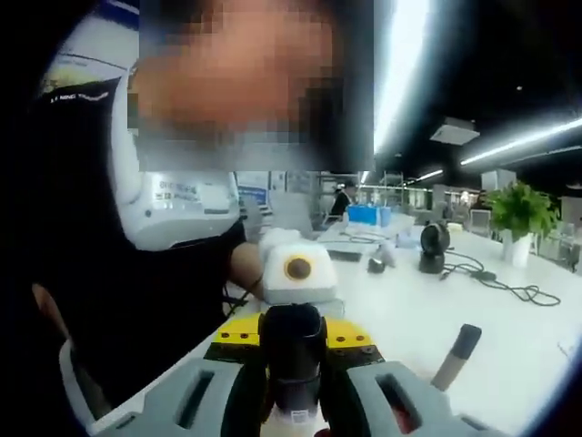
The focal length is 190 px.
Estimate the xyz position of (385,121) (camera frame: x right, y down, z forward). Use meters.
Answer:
(1.795, -2.209, 3.399)

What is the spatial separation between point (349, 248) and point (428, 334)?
54.9 centimetres

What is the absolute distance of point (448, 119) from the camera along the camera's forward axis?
248.9cm

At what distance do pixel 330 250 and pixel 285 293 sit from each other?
21.70 inches

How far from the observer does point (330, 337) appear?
0.080m

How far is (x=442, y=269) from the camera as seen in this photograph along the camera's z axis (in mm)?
437

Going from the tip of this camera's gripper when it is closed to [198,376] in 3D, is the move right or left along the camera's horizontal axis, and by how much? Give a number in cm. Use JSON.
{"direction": "left", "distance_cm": 4.7}

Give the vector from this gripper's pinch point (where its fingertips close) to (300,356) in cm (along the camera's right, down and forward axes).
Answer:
(-1.1, 1.0, -4.7)

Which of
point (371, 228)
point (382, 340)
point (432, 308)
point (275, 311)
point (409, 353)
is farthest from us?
point (371, 228)

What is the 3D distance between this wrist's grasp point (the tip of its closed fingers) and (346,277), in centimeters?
36.9

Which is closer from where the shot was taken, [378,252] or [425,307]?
[425,307]

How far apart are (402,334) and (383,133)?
188.92 inches

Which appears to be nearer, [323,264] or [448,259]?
[323,264]

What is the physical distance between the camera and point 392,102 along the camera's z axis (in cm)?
254.7

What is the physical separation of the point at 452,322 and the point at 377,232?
925 millimetres

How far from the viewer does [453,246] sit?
0.721 meters

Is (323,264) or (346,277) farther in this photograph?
(346,277)

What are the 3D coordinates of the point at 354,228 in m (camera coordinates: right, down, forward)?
(0.342, 0.017, 1.203)

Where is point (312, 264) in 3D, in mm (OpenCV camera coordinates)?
(12, 40, 197)

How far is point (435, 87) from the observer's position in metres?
1.839

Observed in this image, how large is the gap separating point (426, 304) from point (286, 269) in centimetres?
30.2

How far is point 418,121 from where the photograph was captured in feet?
9.855

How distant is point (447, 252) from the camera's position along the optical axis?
2.059 feet

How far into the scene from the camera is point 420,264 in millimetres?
490

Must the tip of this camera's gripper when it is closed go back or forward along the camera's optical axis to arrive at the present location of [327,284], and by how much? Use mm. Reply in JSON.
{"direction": "forward", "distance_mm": 69}

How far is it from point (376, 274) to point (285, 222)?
3.254 feet

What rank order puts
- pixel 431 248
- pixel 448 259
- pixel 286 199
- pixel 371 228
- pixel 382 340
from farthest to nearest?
pixel 286 199 → pixel 371 228 → pixel 448 259 → pixel 431 248 → pixel 382 340
